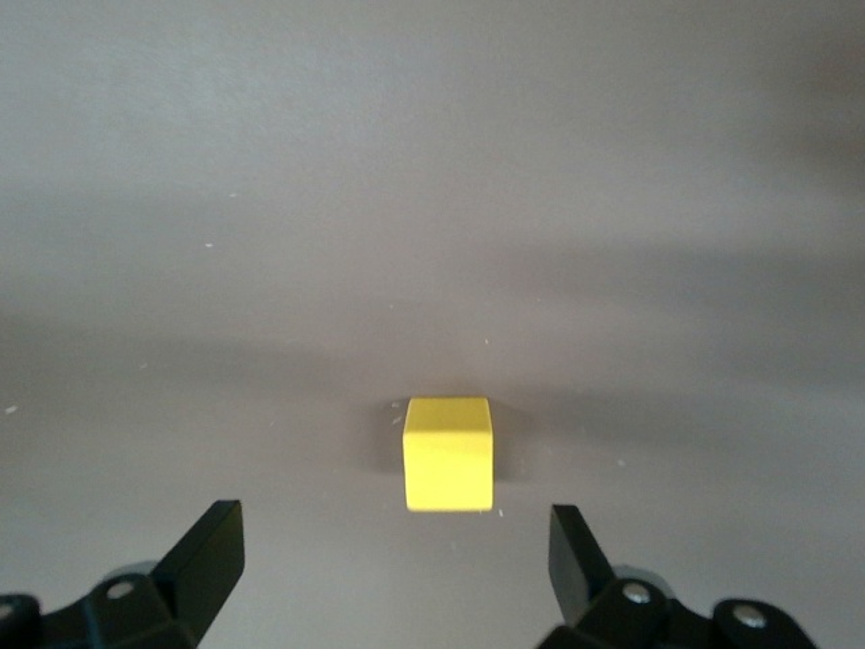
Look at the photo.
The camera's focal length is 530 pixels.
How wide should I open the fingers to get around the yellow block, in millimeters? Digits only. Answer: 49
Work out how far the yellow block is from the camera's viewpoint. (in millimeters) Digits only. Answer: 293
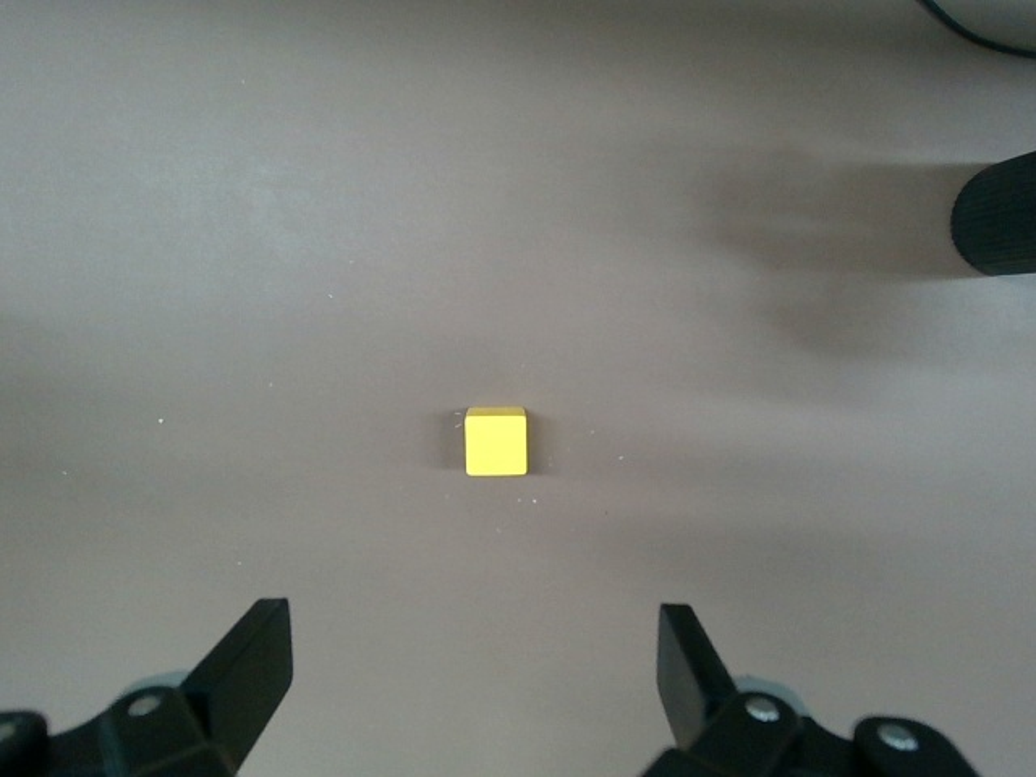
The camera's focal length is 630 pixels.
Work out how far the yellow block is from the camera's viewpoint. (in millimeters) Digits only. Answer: 510
